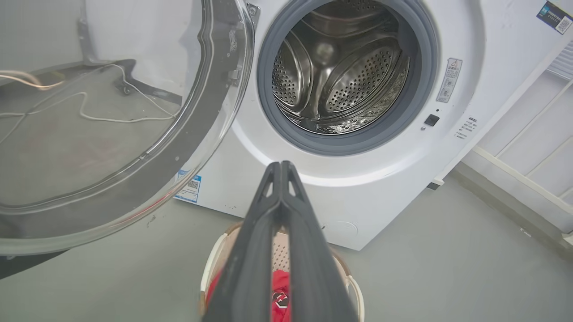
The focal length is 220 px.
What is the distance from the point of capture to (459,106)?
0.43 meters

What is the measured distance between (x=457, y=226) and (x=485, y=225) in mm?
268

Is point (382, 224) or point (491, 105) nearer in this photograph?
point (491, 105)

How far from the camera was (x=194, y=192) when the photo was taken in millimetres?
605

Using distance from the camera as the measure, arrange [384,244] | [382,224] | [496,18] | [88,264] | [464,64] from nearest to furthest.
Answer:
[496,18] → [464,64] → [88,264] → [382,224] → [384,244]

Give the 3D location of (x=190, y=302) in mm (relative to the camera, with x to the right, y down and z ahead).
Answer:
(-206, 324, 469)

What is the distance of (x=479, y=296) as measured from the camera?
0.75 m

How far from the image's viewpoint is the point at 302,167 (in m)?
0.55

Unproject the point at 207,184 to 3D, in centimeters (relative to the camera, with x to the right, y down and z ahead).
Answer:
(-20.6, 8.0, 58.5)

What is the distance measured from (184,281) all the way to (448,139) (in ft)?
2.19

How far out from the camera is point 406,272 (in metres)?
0.74

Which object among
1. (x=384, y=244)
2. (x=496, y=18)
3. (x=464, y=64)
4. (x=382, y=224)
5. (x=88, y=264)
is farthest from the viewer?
(x=384, y=244)

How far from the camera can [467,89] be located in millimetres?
409

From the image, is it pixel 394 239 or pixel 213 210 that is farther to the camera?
pixel 394 239

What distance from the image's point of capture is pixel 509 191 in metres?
1.54

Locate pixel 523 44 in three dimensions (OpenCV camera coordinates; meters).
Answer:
(0.411, -0.192, 0.348)

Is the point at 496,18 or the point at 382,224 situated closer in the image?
the point at 496,18

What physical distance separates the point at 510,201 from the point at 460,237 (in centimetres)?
91.8

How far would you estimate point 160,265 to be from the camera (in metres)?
0.51

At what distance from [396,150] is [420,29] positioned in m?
0.25

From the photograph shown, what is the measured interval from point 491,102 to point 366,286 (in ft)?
1.88

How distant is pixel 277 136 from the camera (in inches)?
19.94

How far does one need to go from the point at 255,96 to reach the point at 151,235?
0.44m
